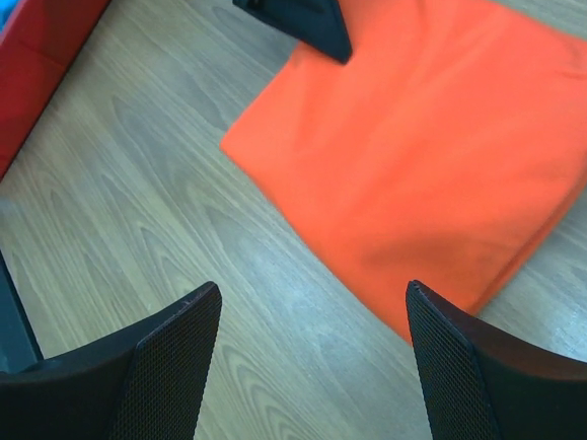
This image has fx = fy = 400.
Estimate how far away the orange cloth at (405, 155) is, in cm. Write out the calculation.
Actual size ~ 20.7 cm
Edges: (314, 251), (534, 21)
Size in pixels = sqrt((534 - 314)**2 + (251 - 21)**2) = 318 px
Distance = focal length * actual size / size in pixels = 400 * 20.7 / 318 = 26.0 cm
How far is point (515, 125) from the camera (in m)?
0.239
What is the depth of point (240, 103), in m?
0.366
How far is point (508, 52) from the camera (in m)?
0.252
